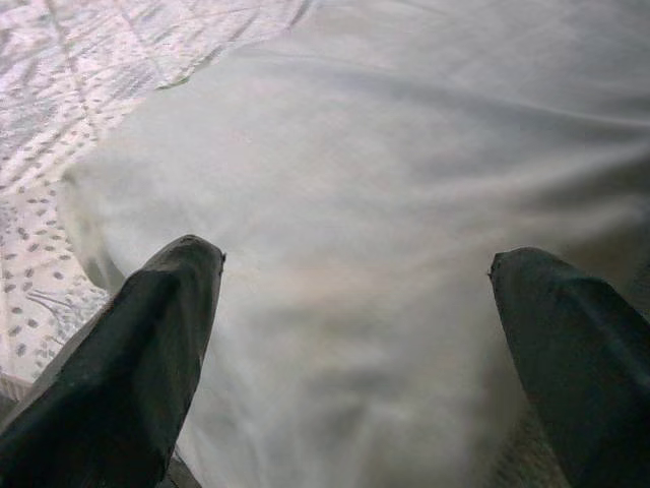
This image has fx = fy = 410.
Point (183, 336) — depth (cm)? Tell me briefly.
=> Point (183, 336) appears at a camera distance of 7.6cm.
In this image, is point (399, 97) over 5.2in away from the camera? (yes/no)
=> Yes
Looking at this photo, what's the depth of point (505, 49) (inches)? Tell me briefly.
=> Relative to the camera, point (505, 49) sits at a depth of 8.9in.
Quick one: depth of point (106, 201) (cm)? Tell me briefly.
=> From the viewpoint of this photo, point (106, 201) is 25.4cm away.
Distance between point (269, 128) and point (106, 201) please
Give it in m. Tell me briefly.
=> Taking depth into account, point (269, 128) and point (106, 201) are 0.120m apart.
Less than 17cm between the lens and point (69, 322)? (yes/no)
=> No
